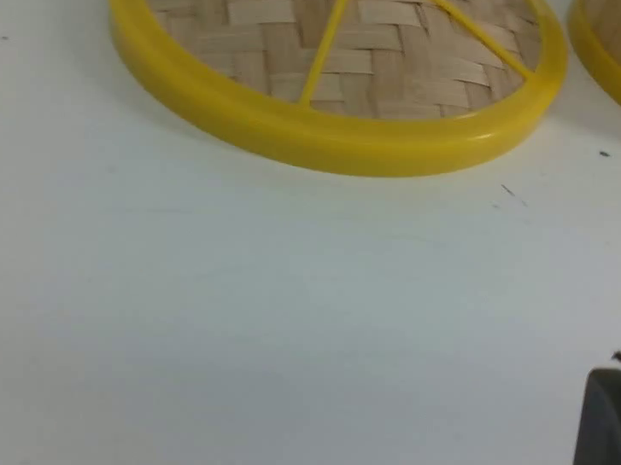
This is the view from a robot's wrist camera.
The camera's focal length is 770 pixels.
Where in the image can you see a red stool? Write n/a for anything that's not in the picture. n/a
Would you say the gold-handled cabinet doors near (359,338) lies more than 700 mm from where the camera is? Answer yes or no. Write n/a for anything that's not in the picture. n/a
Which one is farther, camera-wise: the surface at (204,227) or the lid near (340,49)? Write n/a for anything that's not in the picture. The lid near (340,49)
